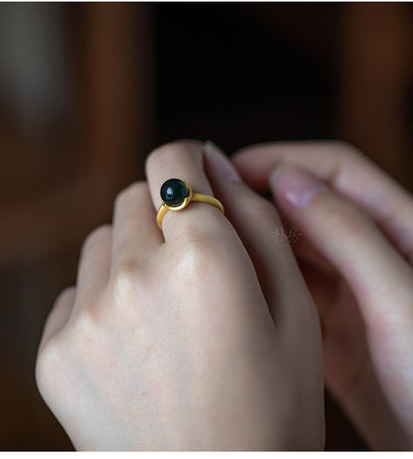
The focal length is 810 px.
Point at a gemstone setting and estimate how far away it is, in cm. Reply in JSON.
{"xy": [174, 192], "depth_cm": 23.9}
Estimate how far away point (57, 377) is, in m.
0.250
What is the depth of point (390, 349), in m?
0.269
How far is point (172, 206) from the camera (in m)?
0.242
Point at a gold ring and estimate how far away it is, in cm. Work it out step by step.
Location: (181, 198)
Edges: (161, 199), (216, 199)
Apparent size = 216 − 161 = 55 px
Physical size ≈ 1.6 cm
Distance from the camera = focal length × physical size / apparent size = 810 × 1.6 / 55 = 23.6 cm
